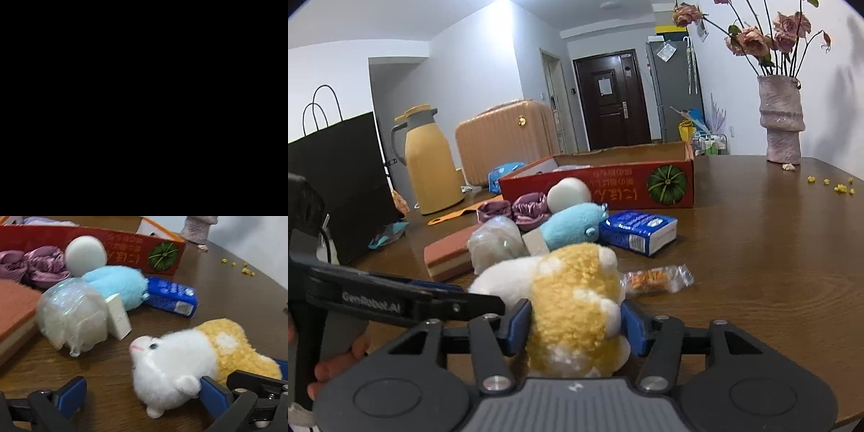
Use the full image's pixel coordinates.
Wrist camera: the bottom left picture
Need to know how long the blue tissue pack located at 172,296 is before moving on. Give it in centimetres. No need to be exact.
~7 centimetres
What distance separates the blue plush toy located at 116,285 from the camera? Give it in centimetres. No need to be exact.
~26 centimetres
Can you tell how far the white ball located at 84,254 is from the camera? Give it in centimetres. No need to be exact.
~29 centimetres
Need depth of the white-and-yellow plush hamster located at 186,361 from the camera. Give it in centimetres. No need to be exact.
~16 centimetres
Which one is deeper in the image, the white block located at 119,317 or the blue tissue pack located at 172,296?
The blue tissue pack
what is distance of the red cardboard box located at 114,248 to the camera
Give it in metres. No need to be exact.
~0.35 metres
